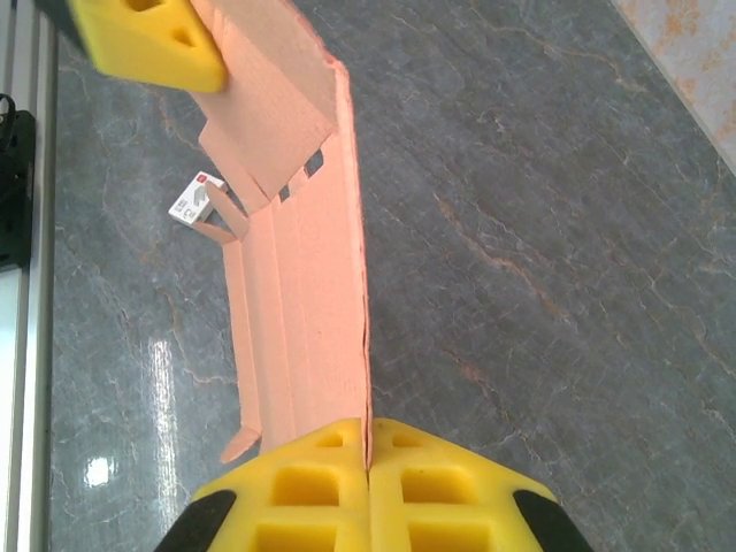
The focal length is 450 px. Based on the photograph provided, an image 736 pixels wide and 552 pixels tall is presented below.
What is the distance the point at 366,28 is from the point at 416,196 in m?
0.26

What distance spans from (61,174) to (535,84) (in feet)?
1.78

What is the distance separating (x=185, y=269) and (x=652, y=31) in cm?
62.2

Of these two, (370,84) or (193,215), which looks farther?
(370,84)

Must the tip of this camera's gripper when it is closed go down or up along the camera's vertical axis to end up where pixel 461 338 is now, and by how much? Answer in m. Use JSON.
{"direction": "down", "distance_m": 0.025}

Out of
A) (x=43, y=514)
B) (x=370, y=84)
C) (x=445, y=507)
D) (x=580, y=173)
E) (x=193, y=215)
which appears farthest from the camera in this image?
(x=370, y=84)

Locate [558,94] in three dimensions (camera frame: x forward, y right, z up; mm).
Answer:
(521, 216, 207)

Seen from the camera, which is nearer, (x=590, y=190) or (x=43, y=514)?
(x=43, y=514)

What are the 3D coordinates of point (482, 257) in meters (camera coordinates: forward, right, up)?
(0.438, 0.107, 0.015)

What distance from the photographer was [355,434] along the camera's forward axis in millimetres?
83

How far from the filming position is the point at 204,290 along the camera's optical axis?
0.43 m

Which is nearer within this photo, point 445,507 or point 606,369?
point 445,507

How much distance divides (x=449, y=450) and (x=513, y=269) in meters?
0.38

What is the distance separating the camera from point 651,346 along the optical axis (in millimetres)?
402

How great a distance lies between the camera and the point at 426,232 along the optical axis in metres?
0.45

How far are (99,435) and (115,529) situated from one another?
75mm

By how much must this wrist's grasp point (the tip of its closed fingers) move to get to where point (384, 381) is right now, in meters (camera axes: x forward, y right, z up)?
(0.298, 0.010, -0.060)

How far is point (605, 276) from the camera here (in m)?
0.43

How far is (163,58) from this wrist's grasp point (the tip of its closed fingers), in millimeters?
119

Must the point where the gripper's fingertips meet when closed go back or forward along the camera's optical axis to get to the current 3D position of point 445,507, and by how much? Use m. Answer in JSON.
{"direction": "back", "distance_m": 0.032}

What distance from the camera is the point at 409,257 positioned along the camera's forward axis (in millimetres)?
439

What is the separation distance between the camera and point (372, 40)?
0.56 meters

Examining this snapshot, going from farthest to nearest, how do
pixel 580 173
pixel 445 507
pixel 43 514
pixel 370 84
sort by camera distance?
pixel 370 84 > pixel 580 173 > pixel 43 514 > pixel 445 507

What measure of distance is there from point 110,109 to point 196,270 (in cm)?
24.5

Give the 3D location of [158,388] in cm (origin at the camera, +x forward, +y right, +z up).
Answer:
(39.1, -18.8, -10.1)

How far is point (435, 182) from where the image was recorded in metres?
0.47

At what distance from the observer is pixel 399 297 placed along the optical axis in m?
0.42
